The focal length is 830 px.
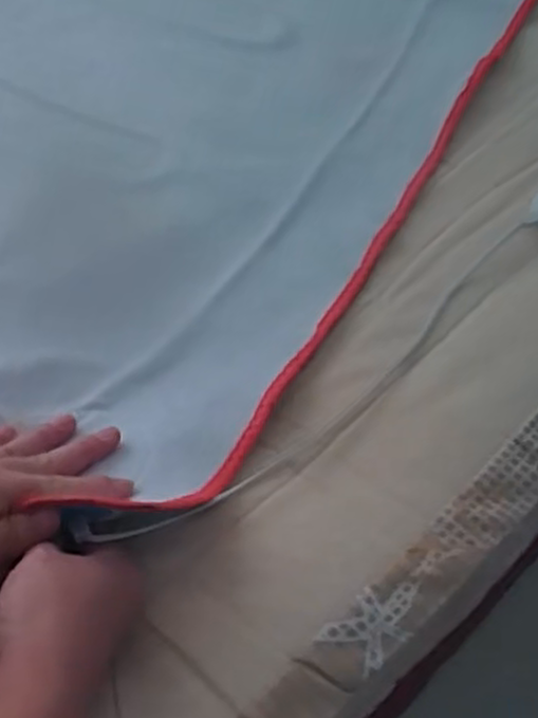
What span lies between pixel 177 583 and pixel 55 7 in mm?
579

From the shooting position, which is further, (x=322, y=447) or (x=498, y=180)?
(x=498, y=180)

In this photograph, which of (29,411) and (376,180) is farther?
(376,180)

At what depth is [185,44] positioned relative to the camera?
2.483 feet

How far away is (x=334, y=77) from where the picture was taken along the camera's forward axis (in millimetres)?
723

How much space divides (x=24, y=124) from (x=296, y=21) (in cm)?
26.8

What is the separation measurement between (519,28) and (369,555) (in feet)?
1.897

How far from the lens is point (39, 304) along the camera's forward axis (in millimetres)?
578

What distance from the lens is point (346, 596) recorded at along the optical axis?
446 mm

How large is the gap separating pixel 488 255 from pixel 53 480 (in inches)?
14.05

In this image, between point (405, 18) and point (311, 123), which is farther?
point (405, 18)

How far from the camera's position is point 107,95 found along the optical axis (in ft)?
2.343

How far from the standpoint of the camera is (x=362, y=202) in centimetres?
64.0

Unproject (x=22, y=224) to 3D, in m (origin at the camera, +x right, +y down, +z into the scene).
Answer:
(-0.187, -0.102, 0.623)

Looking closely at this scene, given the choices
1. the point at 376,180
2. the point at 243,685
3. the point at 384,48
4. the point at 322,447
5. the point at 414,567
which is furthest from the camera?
the point at 384,48

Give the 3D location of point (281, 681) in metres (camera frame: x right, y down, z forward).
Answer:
(0.006, 0.164, 0.418)

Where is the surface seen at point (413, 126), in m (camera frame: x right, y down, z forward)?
(0.119, -0.192, 0.703)

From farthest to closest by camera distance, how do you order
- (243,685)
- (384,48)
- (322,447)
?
(384,48) > (322,447) > (243,685)

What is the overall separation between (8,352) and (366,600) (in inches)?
11.13

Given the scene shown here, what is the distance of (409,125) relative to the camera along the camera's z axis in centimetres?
70.3

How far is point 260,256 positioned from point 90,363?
0.499ft

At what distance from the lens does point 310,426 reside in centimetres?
52.8

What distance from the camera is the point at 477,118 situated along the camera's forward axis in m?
0.731
